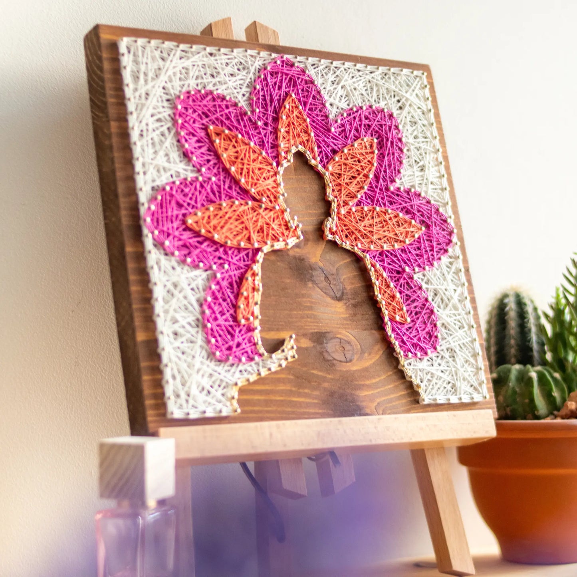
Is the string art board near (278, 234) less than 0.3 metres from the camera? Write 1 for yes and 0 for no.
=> 0
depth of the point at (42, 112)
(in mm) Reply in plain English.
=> In camera coordinates, the point at (42, 112) has a depth of 567 millimetres.
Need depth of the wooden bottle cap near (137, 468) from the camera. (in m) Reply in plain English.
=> The wooden bottle cap near (137, 468) sits 0.439 metres from the camera.
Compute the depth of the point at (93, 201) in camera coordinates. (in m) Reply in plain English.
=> Relative to the camera, the point at (93, 201) sits at a depth of 0.576 metres.
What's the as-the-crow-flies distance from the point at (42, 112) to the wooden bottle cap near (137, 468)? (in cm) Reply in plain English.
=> The actual distance between the point at (42, 112) and the wooden bottle cap near (137, 468) is close to 23.5 centimetres.
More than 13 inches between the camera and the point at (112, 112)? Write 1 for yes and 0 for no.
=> 1
